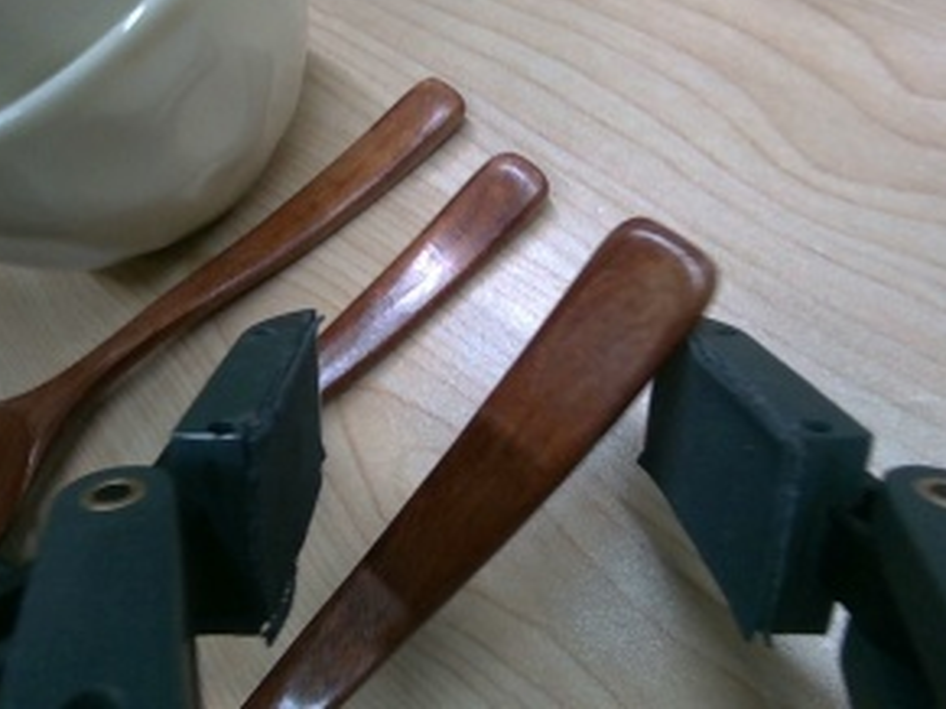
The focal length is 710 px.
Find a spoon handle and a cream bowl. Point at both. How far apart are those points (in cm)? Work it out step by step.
Spoon handle: pixel (502, 196), depth ≈ 14.5 cm
Cream bowl: pixel (115, 157), depth ≈ 12.4 cm
Gap in the image plane ≈ 7.0 cm
Depth gap = 14.5 - 12.4 = 2.1 cm
Straight-line distance = √(gap in the image plane² + depth gap²) = √(7.0² + 2.1²) = 7.3 cm
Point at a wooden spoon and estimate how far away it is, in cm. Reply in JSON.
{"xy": [629, 310], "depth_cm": 8.7}
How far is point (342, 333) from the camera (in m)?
0.14
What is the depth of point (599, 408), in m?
0.09
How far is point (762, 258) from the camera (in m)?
0.13
